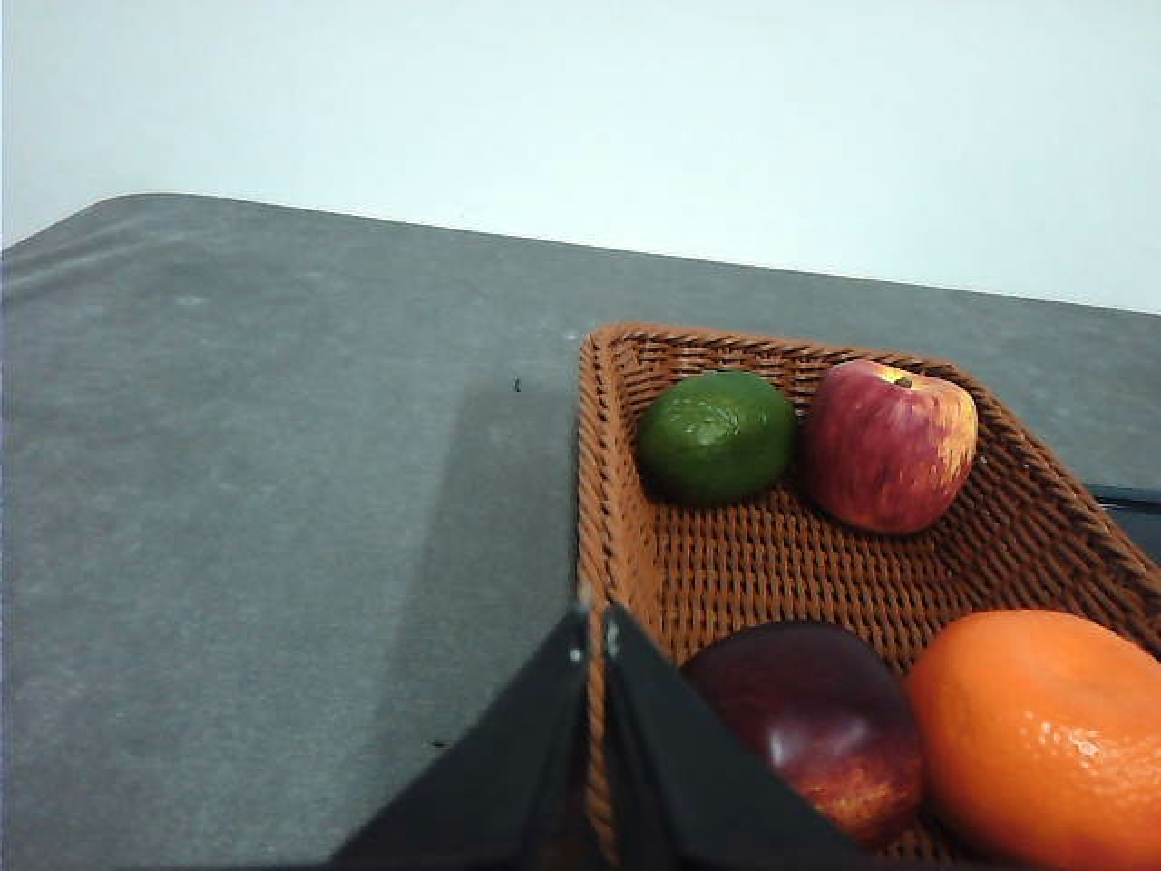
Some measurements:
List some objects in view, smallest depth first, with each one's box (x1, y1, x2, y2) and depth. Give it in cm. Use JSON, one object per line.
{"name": "red apple", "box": [682, 621, 922, 849], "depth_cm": 20.2}
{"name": "orange fruit", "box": [905, 610, 1161, 871], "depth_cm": 20.9}
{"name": "brown wicker basket", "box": [579, 323, 1161, 849], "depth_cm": 33.2}
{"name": "red apple", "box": [800, 359, 978, 533], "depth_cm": 33.6}

